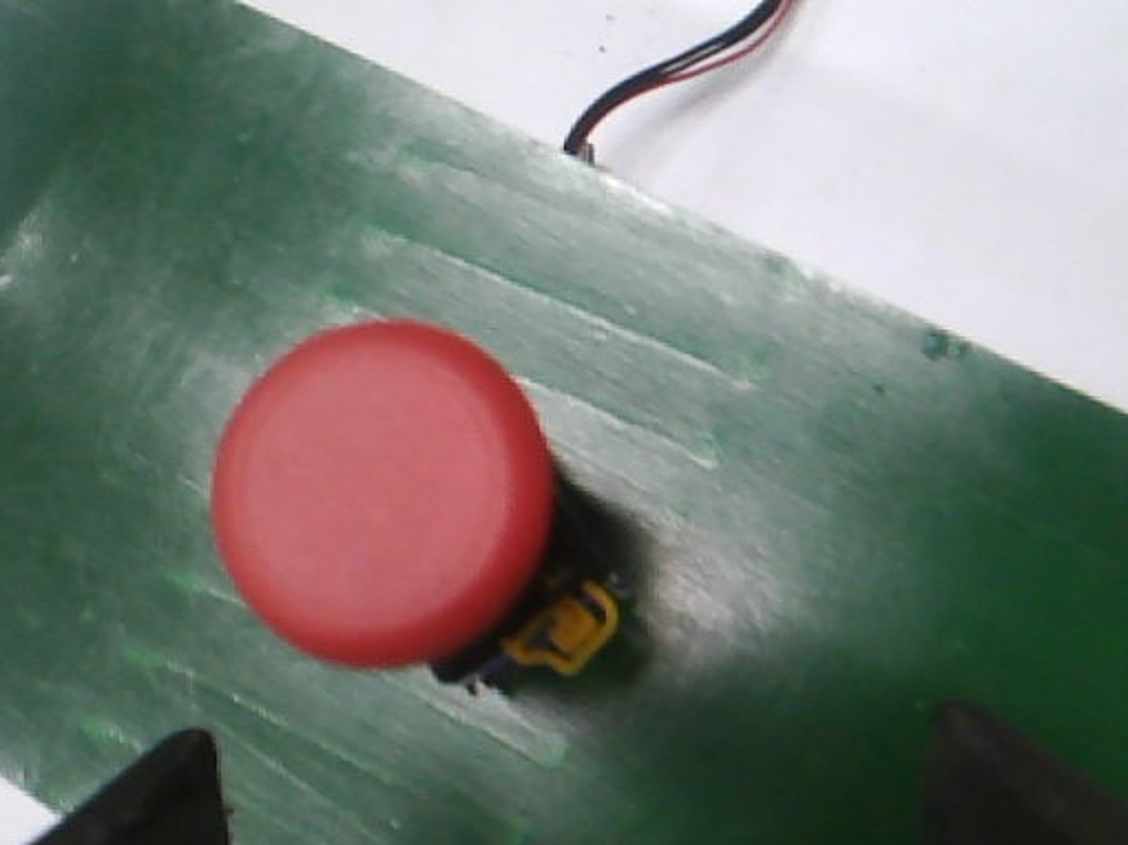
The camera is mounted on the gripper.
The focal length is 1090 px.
What's the red button at (381, 485)'s width, in millimetres? No need to be exact. Use a full sentence. The physical width of the red button at (381, 485) comes out to 38 mm.
What's the distance from my viewpoint to the red button at (381, 485), in millimetres? No need to be exact. Use a full sentence. The picture puts the red button at (381, 485) at a depth of 117 mm.
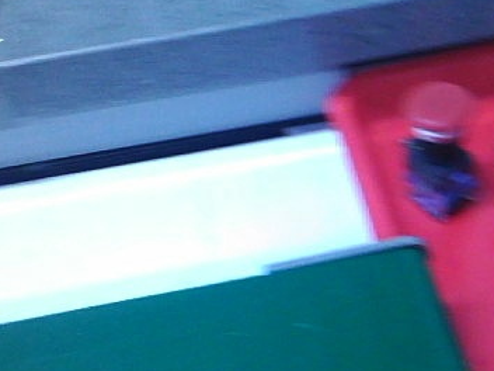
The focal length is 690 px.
What's the distance from my viewpoint to the red button at (439, 106), in millimetres? No need to be exact. Use a full sentence. The picture puts the red button at (439, 106) at a depth of 375 mm.
